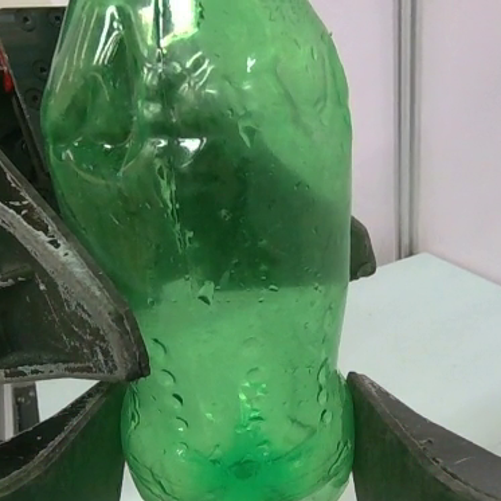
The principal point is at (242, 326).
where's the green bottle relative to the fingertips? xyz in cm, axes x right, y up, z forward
-0.6, 5.1, -6.5

